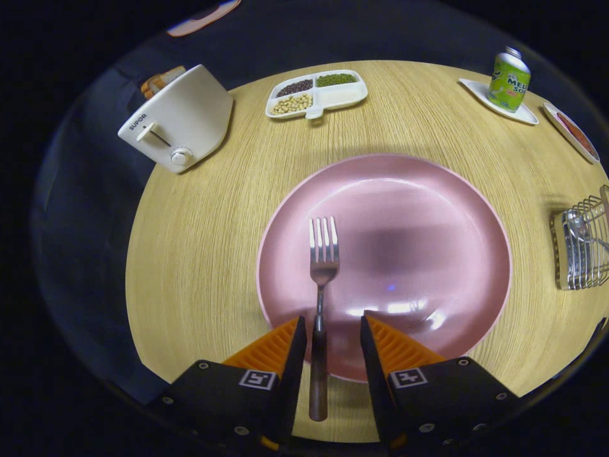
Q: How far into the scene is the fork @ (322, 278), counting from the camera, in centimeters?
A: 16.5
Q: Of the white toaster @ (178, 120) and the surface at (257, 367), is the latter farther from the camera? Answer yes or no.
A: no
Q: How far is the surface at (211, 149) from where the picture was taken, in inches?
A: 10.9
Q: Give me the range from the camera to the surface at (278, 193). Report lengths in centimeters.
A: 22.6
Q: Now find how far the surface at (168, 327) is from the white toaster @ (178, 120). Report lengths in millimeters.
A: 334
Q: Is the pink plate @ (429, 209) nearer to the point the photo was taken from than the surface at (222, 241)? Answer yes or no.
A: yes
